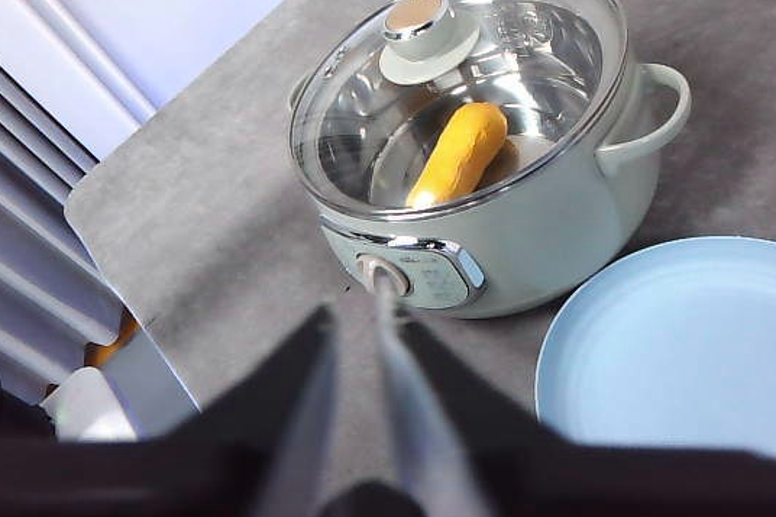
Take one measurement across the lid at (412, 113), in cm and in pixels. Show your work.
Actual span ~ 22.1 cm
Opposite edges: (301, 174), (617, 4)
Span in the image = sqrt((617 - 301)**2 + (174 - 4)**2) = 359 px
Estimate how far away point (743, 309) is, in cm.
38.5
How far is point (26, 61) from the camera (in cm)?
137.9
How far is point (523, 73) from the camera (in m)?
0.482
